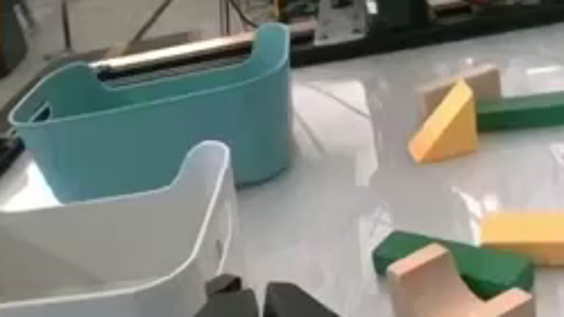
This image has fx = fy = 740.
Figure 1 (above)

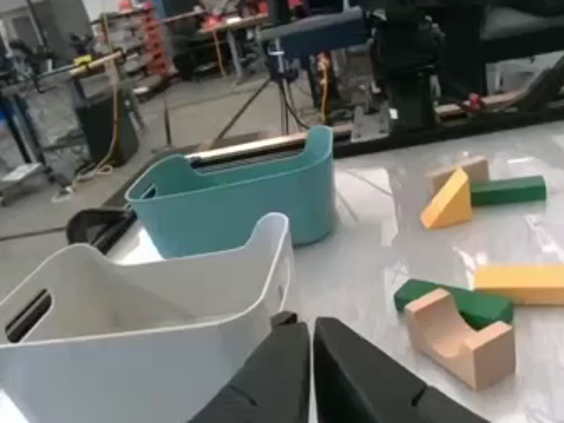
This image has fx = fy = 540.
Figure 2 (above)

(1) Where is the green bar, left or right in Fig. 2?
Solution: Right.
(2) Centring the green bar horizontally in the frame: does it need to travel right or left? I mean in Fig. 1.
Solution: Left.
